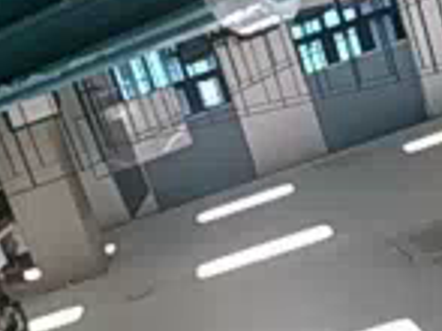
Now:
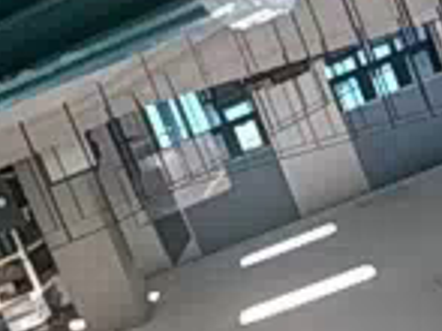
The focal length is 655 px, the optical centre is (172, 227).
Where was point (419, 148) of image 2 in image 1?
[378, 114]
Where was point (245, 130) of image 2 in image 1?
[207, 86]
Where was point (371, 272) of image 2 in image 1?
[327, 232]
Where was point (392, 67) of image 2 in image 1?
[356, 31]
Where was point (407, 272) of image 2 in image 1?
[362, 233]
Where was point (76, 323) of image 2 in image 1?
[31, 272]
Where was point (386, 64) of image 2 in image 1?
[351, 28]
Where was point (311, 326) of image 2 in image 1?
[267, 282]
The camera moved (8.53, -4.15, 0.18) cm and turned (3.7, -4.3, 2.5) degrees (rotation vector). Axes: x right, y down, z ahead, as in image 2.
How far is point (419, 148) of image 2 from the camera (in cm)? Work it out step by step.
Same point in image 1: (378, 114)
Lens distortion: small
Corrected for the turn = (378, 114) rotated by (-3.7, 4.3, -2.5) degrees = (427, 145)
Shift in x = 427 - 419 = 8 px, too small to triangulate
Estimated depth ≈ 793.4 cm
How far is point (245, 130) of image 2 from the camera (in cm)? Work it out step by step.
Same point in image 1: (207, 86)
Lens distortion: small
Corrected for the turn = (207, 86) rotated by (-3.7, 4.3, -2.5) degrees = (251, 127)
Shift in x = 251 - 245 = 6 px, too small to triangulate
Estimated depth ≈ 817.6 cm
